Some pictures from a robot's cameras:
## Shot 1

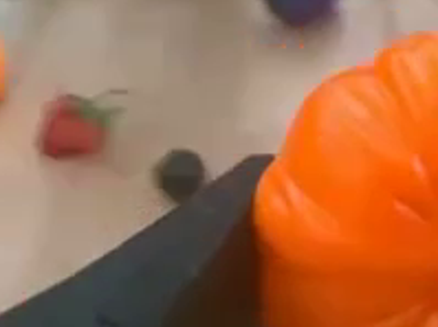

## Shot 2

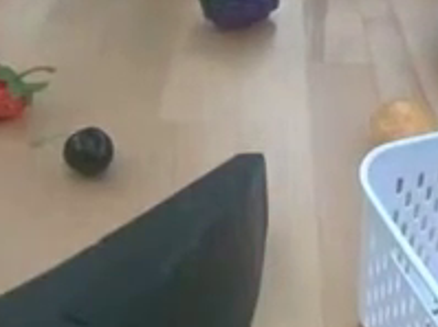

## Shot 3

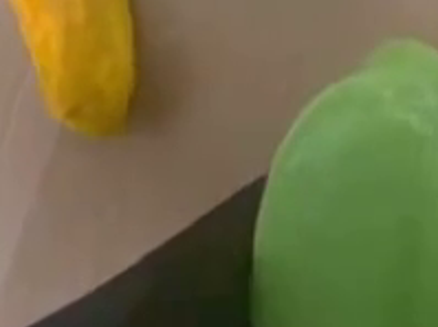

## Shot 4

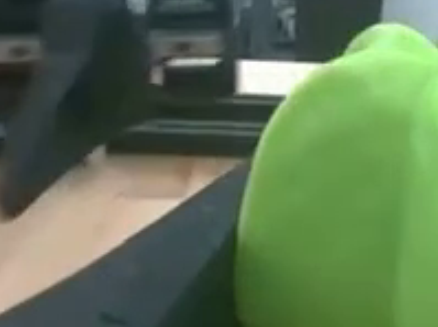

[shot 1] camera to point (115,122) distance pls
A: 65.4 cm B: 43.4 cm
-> B: 43.4 cm
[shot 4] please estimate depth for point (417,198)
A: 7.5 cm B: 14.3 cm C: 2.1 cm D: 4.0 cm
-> A: 7.5 cm
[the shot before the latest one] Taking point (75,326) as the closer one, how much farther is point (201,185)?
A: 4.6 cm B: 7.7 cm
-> A: 4.6 cm
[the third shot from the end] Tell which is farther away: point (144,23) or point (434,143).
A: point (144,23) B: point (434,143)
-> A: point (144,23)
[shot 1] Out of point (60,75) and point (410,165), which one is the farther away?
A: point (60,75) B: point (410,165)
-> A: point (60,75)
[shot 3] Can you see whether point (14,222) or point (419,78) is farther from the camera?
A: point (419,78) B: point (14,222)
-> B: point (14,222)
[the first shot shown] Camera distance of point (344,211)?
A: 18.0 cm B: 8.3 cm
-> B: 8.3 cm
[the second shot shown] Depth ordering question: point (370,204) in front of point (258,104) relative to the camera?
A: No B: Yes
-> B: Yes
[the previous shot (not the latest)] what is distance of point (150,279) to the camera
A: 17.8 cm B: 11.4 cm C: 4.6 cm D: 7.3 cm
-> D: 7.3 cm
